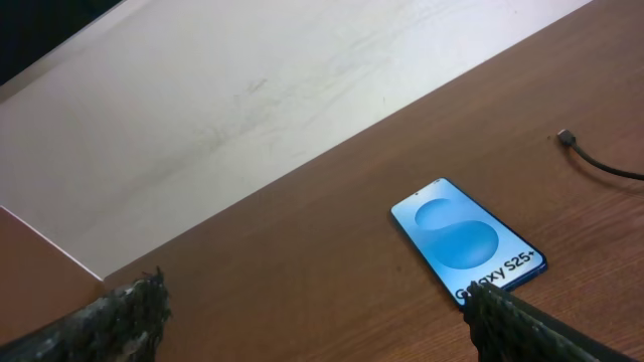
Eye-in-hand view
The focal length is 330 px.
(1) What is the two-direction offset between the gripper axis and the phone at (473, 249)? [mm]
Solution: It's 132 millimeters to the right and 106 millimeters down in the gripper's frame.
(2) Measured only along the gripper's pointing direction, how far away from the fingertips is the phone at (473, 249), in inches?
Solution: 6.2 inches forward.
